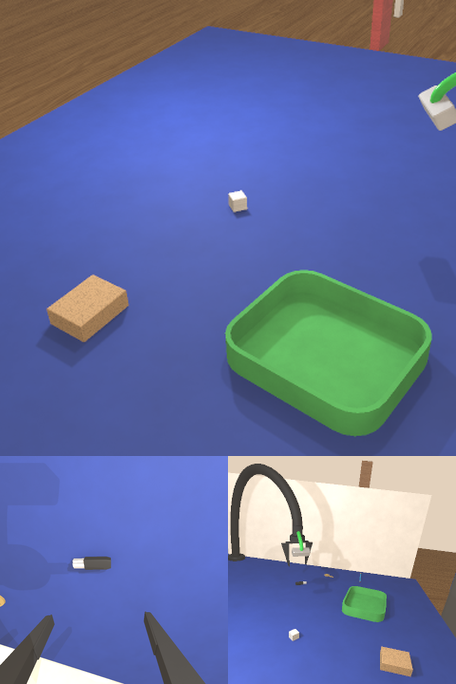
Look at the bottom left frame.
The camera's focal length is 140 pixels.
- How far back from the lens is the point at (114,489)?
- 149 millimeters, roughly.
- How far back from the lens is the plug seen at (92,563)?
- 177 millimeters, roughly.
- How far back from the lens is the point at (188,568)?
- 196 millimeters, roughly.
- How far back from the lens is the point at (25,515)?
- 161 millimeters, roughly.
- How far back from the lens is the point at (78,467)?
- 139 millimeters, roughly.
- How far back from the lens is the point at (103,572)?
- 198 millimeters, roughly.
